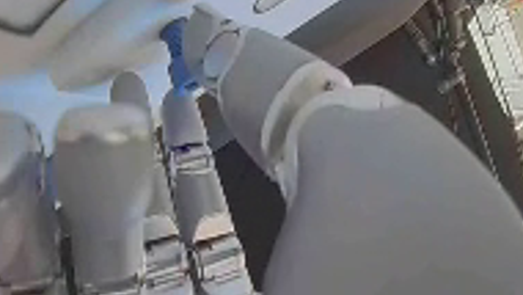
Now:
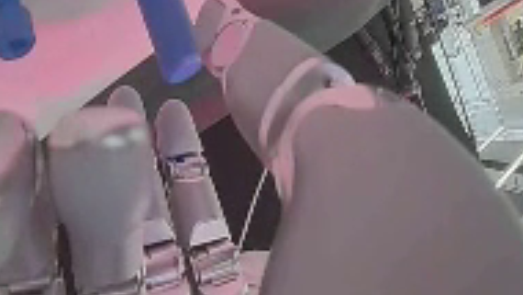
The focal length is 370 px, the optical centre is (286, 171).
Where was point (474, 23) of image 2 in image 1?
[511, 1]
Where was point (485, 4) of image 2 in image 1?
out of view
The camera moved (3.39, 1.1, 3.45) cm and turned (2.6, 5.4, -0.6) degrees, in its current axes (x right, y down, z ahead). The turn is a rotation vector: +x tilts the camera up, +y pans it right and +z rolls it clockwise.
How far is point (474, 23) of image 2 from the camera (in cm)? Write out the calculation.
Match in image 1: (511, 1)
Lens distortion: too large to triangulate
Depth ≈ 277.0 cm
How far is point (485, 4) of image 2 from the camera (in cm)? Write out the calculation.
Match in image 1: out of view, so can't triangulate
Depth ≈ 283.0 cm
